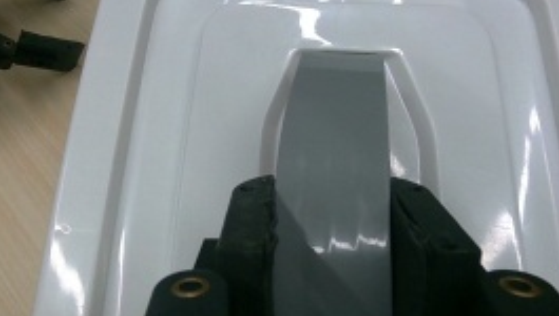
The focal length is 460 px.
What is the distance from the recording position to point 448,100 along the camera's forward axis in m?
0.201

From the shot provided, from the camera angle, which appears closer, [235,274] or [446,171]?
[235,274]

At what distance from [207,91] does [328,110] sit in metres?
0.102

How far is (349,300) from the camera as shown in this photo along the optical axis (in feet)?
0.283

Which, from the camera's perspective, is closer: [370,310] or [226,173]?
[370,310]

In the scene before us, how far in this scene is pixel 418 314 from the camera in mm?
77

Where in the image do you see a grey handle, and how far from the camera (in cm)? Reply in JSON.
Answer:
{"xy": [336, 129], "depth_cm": 10.7}

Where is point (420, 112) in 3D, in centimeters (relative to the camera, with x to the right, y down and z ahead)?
(6.1, -1.9, 19.9)

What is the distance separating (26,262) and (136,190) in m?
0.142

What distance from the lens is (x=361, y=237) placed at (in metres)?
0.090

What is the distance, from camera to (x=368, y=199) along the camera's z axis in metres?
0.093

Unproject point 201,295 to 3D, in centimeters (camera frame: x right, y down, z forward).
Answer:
(-1.2, 2.1, 6.7)

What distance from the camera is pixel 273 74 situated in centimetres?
20.5

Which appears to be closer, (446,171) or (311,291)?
(311,291)

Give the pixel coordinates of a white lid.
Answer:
(157, 87)

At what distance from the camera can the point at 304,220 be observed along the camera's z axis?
0.092 m

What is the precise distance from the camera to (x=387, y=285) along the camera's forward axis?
86 millimetres

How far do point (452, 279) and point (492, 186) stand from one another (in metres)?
0.128

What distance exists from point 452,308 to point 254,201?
0.042m
